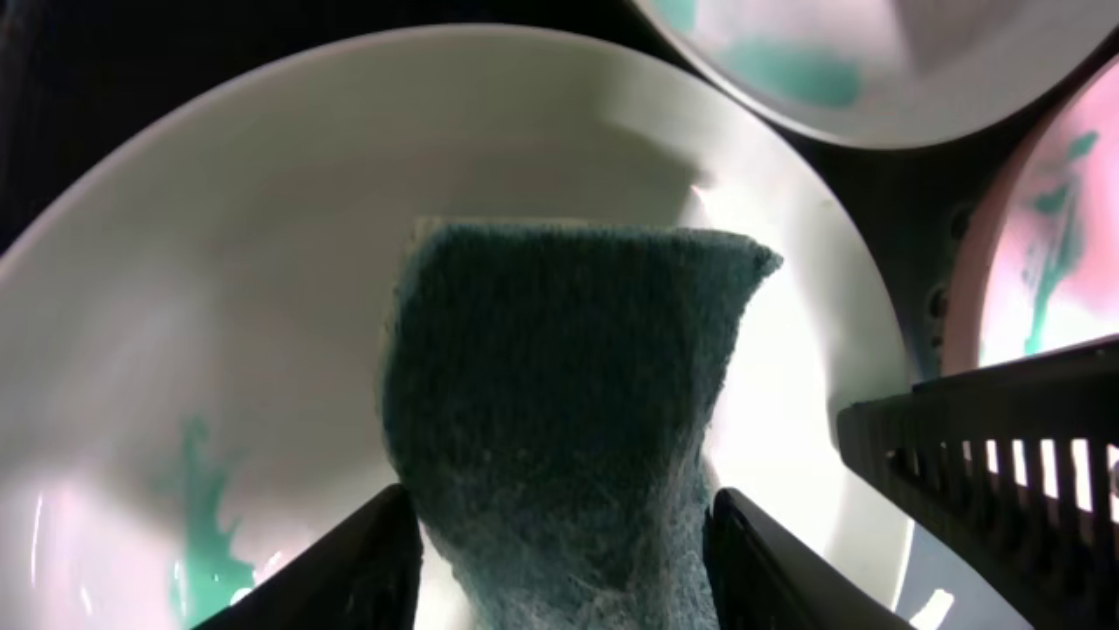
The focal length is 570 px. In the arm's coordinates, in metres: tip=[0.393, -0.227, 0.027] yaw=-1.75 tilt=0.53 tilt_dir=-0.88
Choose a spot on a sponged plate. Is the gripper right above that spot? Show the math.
Sponged plate: at (228, 315)
Spot straight below the gripper: (515, 468)
Offset right in the picture: about -0.053 m
Offset up in the picture: about 0.033 m
Picture right, in the arm's axes = (cos(yaw), sin(yaw)) = (cos(-1.75), sin(-1.75)) = (-0.178, -0.984)
Picture up, in the arm's axes = (-sin(yaw), cos(yaw)) = (0.984, -0.178)
Move = offset right * picture right + offset up * picture up = -0.053 * (-0.178, -0.984) + 0.033 * (0.984, -0.178) = (0.042, 0.046) m
Target = tip + move = (0.393, -0.227) + (0.042, 0.046) = (0.435, -0.181) m
Distance to move = sqrt(0.042^2 + 0.046^2) = 0.062 m
Lined up (within 0.02 m)? 0.062 >= 0.02, so no
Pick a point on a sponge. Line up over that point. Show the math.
Sponge: at (560, 403)
Spot straight below the gripper: (515, 468)
Offset right in the picture: about -0.003 m
Offset up in the picture: about 0.022 m
Picture right, in the arm's axes = (cos(yaw), sin(yaw)) = (cos(-1.75), sin(-1.75)) = (-0.178, -0.984)
Picture up, in the arm's axes = (-sin(yaw), cos(yaw)) = (0.984, -0.178)
Move = offset right * picture right + offset up * picture up = -0.003 * (-0.178, -0.984) + 0.022 * (0.984, -0.178) = (0.022, -0.001) m
Target = tip + move = (0.393, -0.227) + (0.022, -0.001) = (0.415, -0.228) m
Distance to move = sqrt(0.022^2 + (-0.001)^2) = 0.022 m
Lined up before the move (within 0.02 m)? 0.022 >= 0.02, so no
